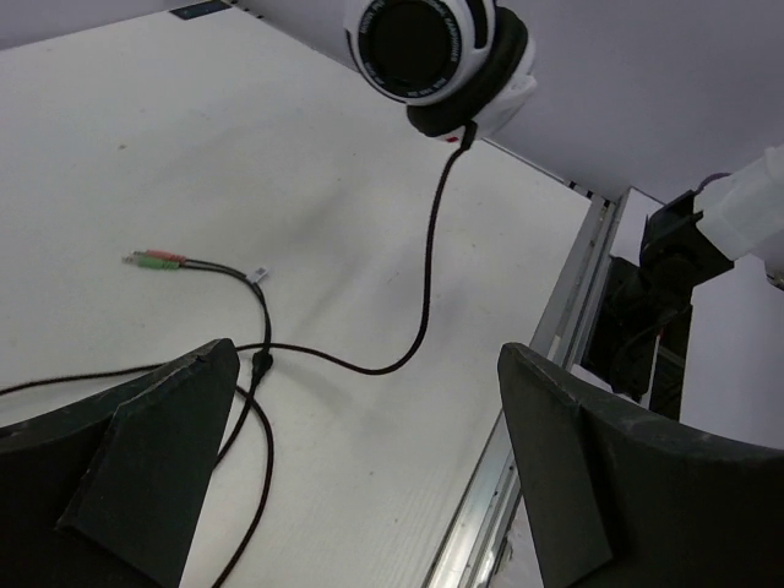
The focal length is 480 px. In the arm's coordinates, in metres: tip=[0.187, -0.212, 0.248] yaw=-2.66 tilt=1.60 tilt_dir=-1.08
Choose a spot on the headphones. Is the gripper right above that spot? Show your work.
Headphones: at (453, 60)
Spot straight below the gripper: (282, 547)
Error right in the image ≈ 0.046 m
Error up in the image ≈ 0.214 m
Image right, in the arm's axes = (cos(yaw), sin(yaw)) = (cos(-2.66), sin(-2.66)) = (-0.886, -0.463)
Image up, in the arm's axes = (-sin(yaw), cos(yaw)) = (0.463, -0.886)
Move = error right × image right + error up × image up = 0.046 × (-0.886, -0.463) + 0.214 × (0.463, -0.886) = (0.058, -0.211) m
New position = tip + move = (0.187, -0.212) + (0.058, -0.211) = (0.245, -0.423) m
Distance to move = √(0.058² + (-0.211)²) = 0.219 m
Lined up (within 0.02 m)? 0.219 ≥ 0.02, so no
